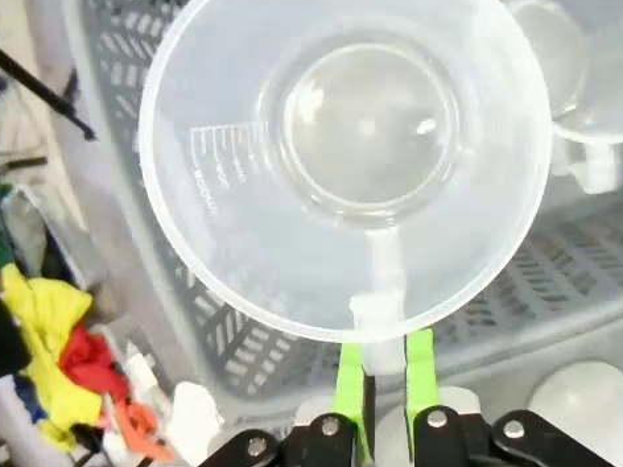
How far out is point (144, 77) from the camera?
227 millimetres

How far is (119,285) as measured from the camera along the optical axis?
56.23 inches

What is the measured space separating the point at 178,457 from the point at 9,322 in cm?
67.6

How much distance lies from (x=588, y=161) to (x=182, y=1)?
232mm

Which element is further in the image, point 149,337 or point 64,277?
point 149,337

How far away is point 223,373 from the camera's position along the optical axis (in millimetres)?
221

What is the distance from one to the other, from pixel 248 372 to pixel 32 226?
1335mm

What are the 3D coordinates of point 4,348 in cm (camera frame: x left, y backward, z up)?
(84.7, -110.4, -31.2)

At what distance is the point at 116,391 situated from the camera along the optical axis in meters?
1.26

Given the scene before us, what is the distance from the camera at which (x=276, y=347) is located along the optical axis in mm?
262

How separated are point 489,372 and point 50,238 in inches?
56.20

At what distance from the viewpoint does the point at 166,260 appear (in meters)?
0.21

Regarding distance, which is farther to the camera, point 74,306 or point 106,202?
point 106,202

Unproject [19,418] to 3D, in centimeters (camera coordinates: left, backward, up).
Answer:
(125.9, -167.3, -78.0)

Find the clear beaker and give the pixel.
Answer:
[345,136]

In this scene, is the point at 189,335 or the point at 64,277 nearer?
the point at 189,335

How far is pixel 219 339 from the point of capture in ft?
0.75

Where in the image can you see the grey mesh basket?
[606,285]

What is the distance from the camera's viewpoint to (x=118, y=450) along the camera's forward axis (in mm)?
1296
